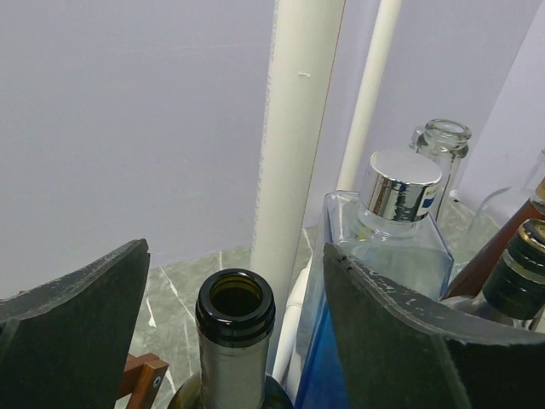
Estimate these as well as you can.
Question: Who's closer to the camera, the surface at <499, 321> or the surface at <213, 215>?
Answer: The surface at <499, 321>.

Question: Looking at this photo, would you say the surface at <86, 244> is nearer to the camera than the surface at <135, 59>? Return a boolean.
Answer: False

Question: So how far away from us is the surface at <501, 32> in this picture? Say it as you would aloud.
Answer: Fifty-nine centimetres.

Question: Guess how far the surface at <128, 223> is from the lens. Say it as you would aloud.
Answer: Forty-seven centimetres.

Question: What's the depth of the surface at <147, 293> in this frame? Say it as you would aloud.
Answer: Forty-nine centimetres.

Question: In the actual world, the surface at <147, 293> is how far from the surface at <128, 223>? Say it as you would aloud.
Answer: Ten centimetres.

